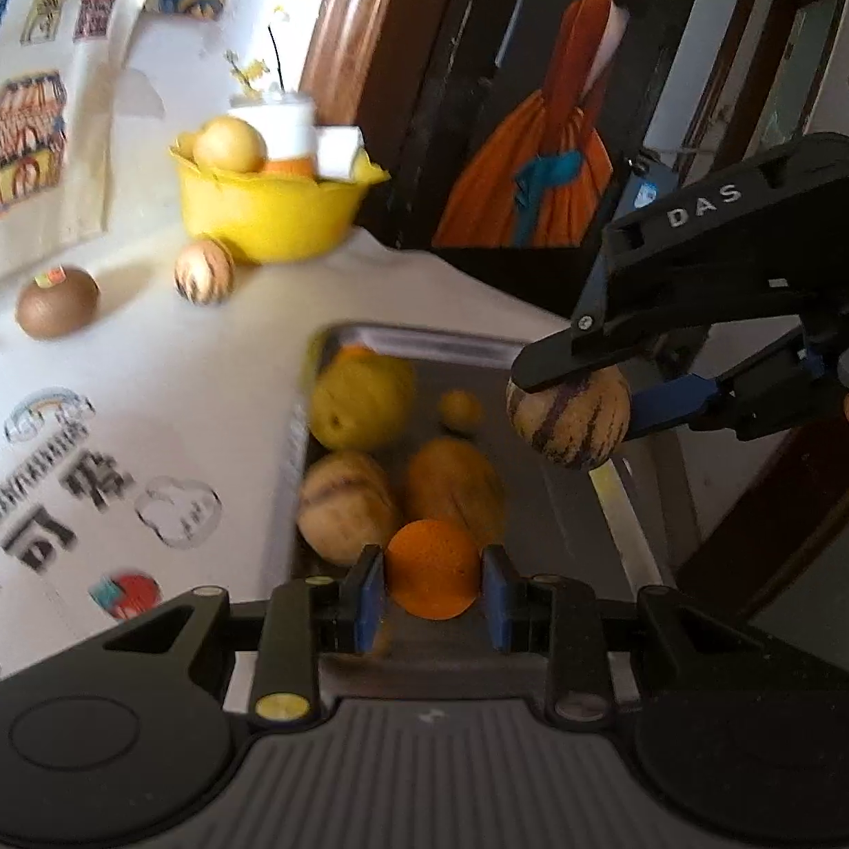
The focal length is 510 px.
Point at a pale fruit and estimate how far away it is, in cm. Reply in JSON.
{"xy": [229, 145], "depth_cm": 33.1}
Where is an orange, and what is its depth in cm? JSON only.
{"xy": [433, 568], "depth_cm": 14.2}
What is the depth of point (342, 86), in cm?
46.2
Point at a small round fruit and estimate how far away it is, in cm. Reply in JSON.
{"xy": [460, 409], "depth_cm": 31.1}
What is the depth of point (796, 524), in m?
0.705
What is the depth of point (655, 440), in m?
1.648
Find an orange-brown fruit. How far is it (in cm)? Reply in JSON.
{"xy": [453, 485], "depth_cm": 22.0}
